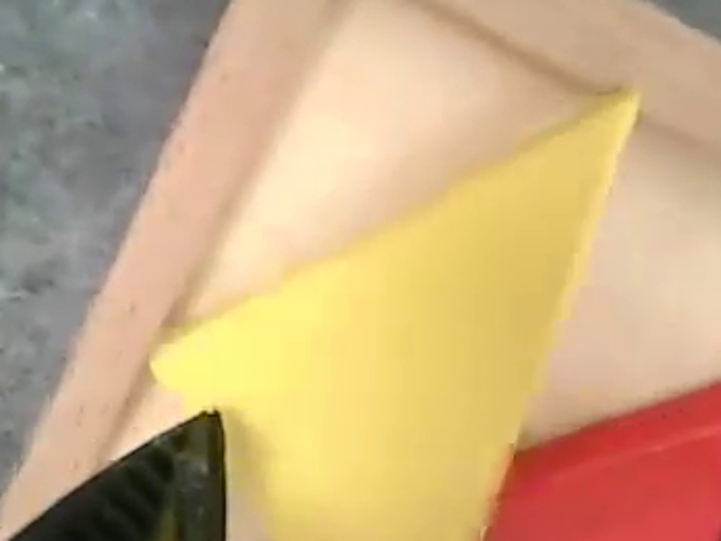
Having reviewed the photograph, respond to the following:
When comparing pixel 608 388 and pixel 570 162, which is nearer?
pixel 570 162

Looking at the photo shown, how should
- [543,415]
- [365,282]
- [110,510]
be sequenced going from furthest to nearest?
[543,415], [365,282], [110,510]

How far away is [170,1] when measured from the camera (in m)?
0.12

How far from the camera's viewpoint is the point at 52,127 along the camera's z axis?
0.12 metres

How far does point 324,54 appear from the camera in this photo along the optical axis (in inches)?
4.63

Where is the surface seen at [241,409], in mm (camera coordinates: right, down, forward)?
(-17, 20, 134)

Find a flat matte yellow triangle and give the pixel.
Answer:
(417, 399)

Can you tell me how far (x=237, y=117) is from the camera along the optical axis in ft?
0.38

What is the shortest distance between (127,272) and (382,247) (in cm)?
3.5

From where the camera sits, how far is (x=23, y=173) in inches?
4.86

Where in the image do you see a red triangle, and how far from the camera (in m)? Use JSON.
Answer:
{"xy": [655, 523], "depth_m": 0.146}

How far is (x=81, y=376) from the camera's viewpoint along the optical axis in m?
0.13

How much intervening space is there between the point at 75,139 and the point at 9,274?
2.3cm

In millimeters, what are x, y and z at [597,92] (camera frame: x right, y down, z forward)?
(29, -22, 119)

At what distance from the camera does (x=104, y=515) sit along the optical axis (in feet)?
0.33

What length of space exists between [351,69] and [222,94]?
0.66 inches

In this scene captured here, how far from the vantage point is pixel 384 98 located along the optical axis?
12.1cm

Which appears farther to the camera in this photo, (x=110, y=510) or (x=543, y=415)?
(x=543, y=415)

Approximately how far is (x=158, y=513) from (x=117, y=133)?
5.0 cm
